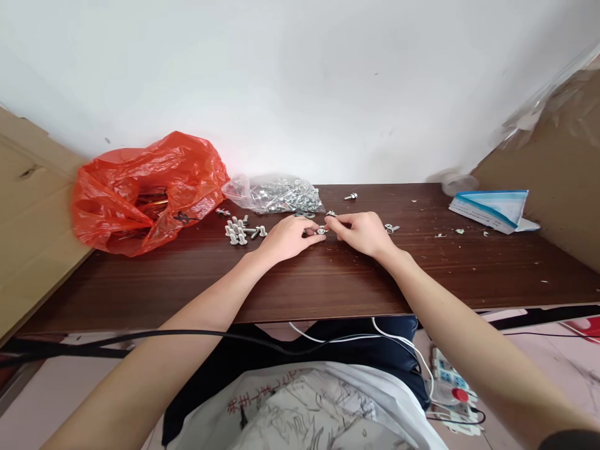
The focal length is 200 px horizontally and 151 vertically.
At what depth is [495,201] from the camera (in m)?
0.393

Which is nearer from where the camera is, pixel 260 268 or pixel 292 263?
pixel 260 268

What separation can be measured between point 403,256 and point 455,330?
0.355 ft

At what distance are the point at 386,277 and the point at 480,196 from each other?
0.299 m

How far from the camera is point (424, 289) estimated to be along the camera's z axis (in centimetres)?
24.0

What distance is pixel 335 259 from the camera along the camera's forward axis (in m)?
0.318

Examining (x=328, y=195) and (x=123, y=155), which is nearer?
(x=123, y=155)

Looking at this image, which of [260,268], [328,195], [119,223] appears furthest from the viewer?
[328,195]

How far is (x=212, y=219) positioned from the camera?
0.393 metres

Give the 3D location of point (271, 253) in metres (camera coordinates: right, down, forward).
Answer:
(-0.037, 0.050, 0.261)

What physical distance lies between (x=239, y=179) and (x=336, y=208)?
0.687ft

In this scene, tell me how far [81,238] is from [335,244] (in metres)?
0.387

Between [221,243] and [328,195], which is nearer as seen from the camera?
[221,243]

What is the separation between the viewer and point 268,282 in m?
0.280

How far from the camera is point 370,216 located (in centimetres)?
29.0

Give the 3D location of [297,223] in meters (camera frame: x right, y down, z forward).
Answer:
(-0.003, -0.003, 0.297)

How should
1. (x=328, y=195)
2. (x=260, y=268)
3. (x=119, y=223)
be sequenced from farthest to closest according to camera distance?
(x=328, y=195) → (x=119, y=223) → (x=260, y=268)

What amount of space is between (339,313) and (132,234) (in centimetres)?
36.8

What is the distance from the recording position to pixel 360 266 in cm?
30.9

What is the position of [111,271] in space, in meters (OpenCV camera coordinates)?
(-0.289, 0.094, 0.298)

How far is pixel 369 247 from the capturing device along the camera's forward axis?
0.281 metres

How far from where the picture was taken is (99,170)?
0.321 metres

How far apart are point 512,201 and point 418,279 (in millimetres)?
302
